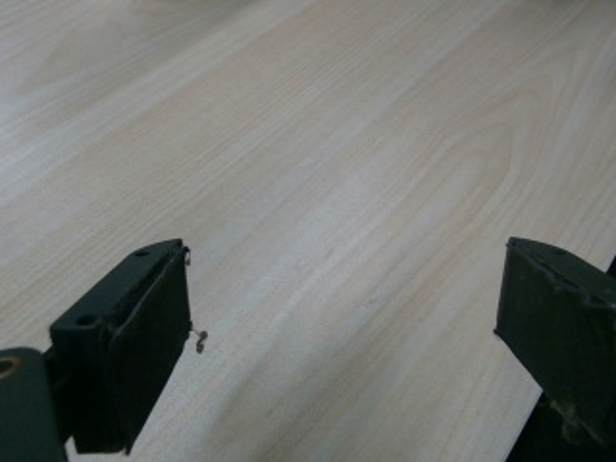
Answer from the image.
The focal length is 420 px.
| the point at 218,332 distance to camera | 5.2 inches. |
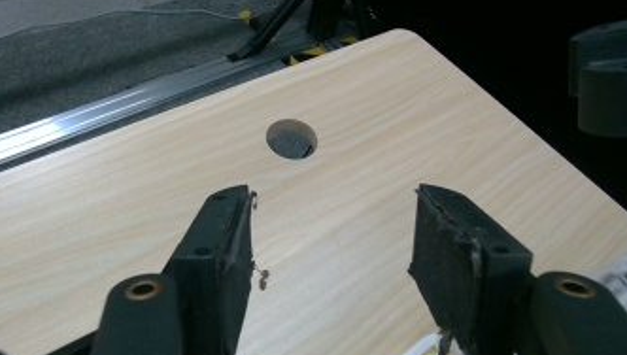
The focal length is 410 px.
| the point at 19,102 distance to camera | 43.0 inches. |
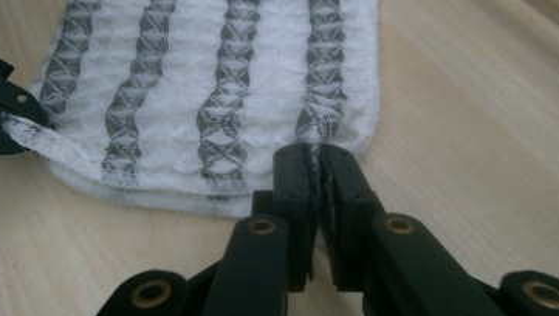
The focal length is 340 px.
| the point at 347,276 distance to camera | 3.0 inches. |
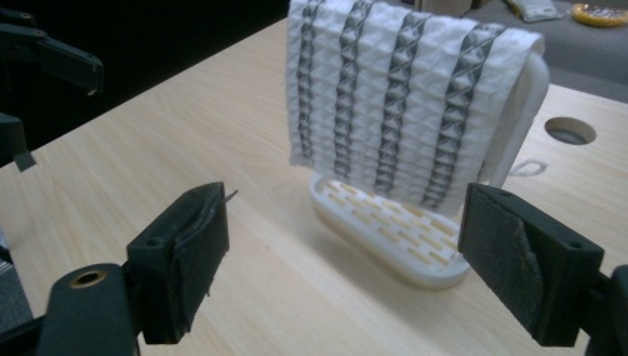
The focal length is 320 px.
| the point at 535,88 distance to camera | 5.5 inches. |
